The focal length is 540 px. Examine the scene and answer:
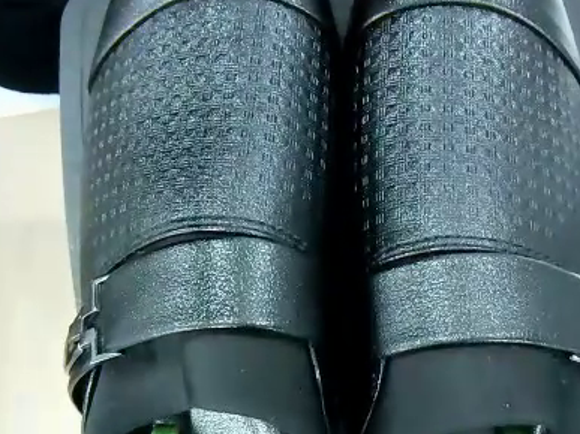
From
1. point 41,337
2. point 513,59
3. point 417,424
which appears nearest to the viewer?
point 417,424

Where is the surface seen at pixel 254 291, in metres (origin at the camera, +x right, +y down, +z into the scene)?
(-0.008, 0.016, 0.117)

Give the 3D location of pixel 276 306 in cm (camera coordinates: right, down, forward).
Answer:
(-0.3, 1.9, 11.8)

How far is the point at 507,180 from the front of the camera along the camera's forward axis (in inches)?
4.74

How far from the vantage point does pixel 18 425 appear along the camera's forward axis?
290 millimetres

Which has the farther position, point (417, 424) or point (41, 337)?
point (41, 337)

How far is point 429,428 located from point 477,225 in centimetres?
4.7

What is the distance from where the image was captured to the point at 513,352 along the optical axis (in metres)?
0.106

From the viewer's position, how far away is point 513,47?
12.8 centimetres

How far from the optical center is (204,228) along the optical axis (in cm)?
12.2

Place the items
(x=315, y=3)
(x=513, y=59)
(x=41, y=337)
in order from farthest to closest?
(x=41, y=337)
(x=315, y=3)
(x=513, y=59)

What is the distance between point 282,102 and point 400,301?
5.8cm

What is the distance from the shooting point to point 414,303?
0.115 metres

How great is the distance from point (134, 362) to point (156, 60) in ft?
0.250

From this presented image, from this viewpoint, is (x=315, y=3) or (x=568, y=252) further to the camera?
(x=315, y=3)

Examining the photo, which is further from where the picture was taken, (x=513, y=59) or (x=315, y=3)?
(x=315, y=3)

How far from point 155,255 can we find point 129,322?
17 millimetres

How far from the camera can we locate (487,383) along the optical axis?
0.104 metres

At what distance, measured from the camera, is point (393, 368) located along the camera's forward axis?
0.113 m

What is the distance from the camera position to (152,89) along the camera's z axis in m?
0.134

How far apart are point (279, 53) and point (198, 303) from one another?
0.068 meters

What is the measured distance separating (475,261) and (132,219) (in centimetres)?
8.1

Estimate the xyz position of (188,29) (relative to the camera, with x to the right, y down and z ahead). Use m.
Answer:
(-0.027, -0.050, 0.136)
